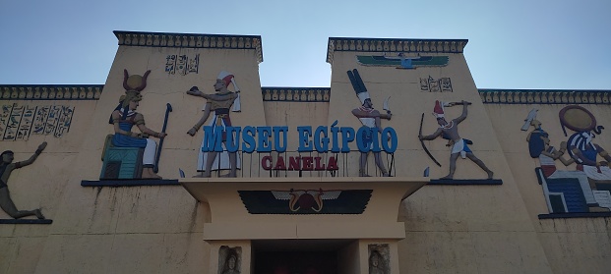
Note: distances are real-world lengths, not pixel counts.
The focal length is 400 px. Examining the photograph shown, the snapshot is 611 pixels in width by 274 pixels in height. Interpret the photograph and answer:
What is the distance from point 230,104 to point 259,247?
5.20 meters

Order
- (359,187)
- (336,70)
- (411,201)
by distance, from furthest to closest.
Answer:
(336,70) > (411,201) > (359,187)

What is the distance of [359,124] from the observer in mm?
14664

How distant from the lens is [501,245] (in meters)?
12.8

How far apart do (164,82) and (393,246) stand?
32.4 ft

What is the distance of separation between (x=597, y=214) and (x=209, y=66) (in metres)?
15.0

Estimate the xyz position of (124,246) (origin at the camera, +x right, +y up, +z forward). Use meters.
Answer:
(-5.45, -3.29, 12.08)

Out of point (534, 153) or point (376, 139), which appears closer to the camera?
point (376, 139)

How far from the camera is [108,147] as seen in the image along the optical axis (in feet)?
44.2

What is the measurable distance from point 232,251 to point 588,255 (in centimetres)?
1179

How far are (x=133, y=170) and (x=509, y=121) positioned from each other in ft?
45.8

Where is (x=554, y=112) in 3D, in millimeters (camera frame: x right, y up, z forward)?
(9896, 978, 15945)

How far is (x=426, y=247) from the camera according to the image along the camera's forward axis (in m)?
12.7

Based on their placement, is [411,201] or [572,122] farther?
[572,122]

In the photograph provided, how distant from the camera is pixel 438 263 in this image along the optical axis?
492 inches

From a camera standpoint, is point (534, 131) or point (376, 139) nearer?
point (376, 139)

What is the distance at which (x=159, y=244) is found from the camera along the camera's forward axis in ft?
40.0

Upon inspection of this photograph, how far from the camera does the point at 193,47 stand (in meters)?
15.7

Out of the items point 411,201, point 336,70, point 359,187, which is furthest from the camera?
point 336,70

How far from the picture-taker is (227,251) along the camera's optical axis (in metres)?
11.0

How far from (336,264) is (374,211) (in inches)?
127

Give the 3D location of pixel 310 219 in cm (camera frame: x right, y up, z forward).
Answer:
(14, -231, 1121)

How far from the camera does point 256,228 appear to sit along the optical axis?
11.0 m
